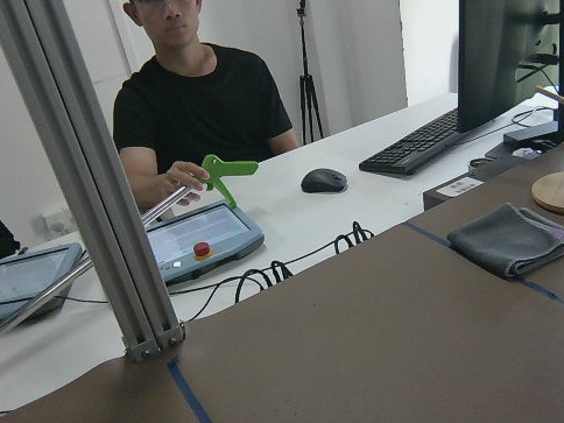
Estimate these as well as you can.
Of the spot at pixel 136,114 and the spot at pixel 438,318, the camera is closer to the spot at pixel 438,318.
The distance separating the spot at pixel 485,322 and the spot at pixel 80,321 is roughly 68.1 centimeters.
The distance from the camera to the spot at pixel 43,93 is 50.7 centimeters.
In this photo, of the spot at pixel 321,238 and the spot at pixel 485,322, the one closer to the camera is the spot at pixel 485,322.
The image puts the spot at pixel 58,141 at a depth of 52.6 centimeters.
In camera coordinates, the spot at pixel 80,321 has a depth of 95.0 centimeters.
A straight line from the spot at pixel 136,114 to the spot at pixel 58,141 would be 97.6 centimeters long.
